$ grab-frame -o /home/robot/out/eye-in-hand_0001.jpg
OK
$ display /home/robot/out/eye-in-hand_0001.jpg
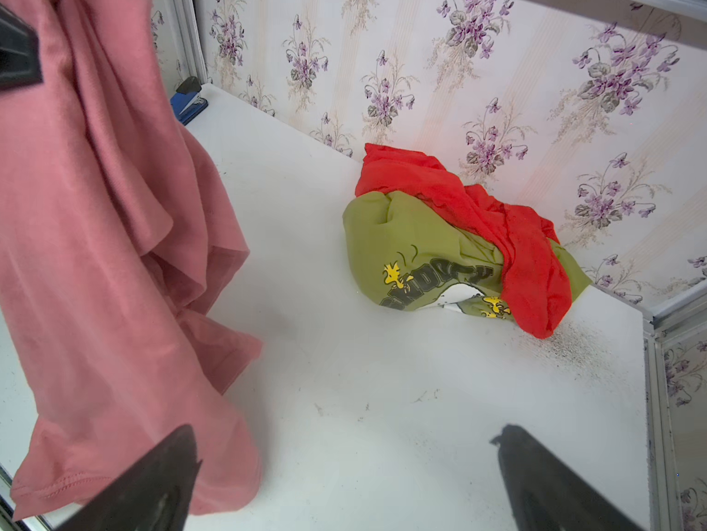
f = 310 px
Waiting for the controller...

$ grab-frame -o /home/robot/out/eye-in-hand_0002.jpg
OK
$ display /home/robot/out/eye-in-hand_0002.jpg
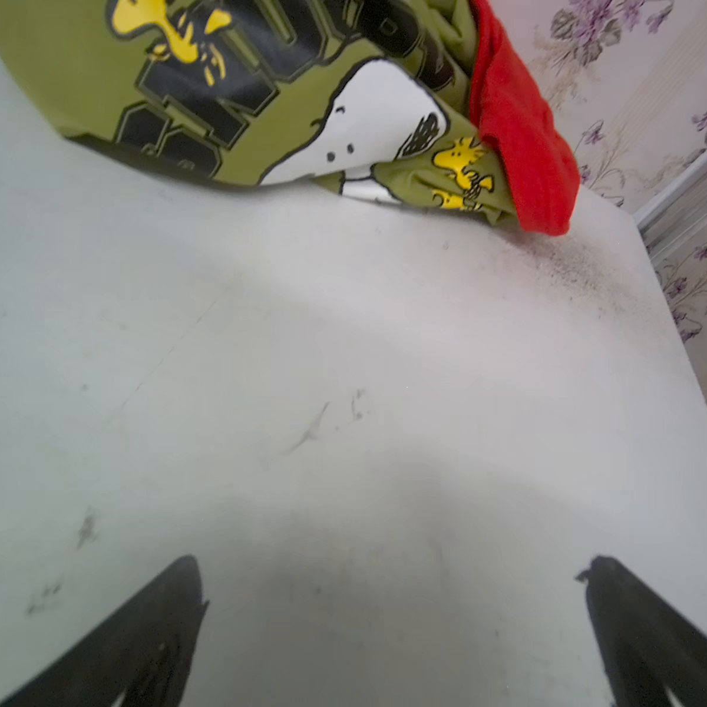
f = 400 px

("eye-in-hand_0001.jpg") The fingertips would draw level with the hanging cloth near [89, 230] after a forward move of 6.7 cm.
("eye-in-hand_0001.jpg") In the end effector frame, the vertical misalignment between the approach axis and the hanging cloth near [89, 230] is 3.9 cm up.
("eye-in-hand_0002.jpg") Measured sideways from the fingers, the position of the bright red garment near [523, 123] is 8.0 cm right.
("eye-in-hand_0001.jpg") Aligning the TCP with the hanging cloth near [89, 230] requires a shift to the left.
